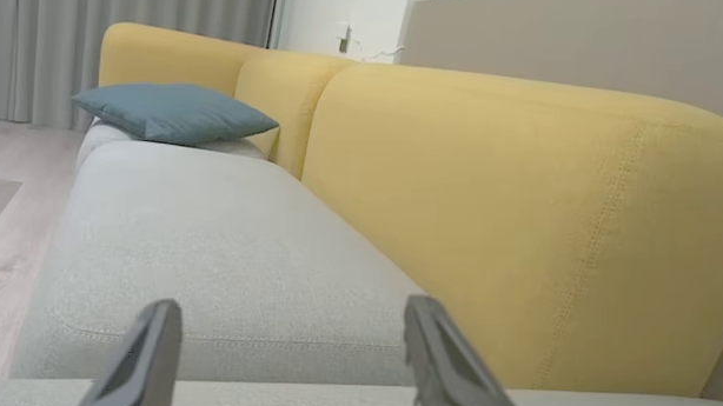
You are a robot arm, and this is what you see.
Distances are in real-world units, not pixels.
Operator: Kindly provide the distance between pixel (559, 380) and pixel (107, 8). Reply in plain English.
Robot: About 3386 mm.
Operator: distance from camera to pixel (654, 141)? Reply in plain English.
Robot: Close to 705 mm.
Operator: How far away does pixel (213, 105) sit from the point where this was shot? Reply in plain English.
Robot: That's 1800 mm.
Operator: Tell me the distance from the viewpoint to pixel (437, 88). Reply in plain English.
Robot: About 1121 mm from the camera.
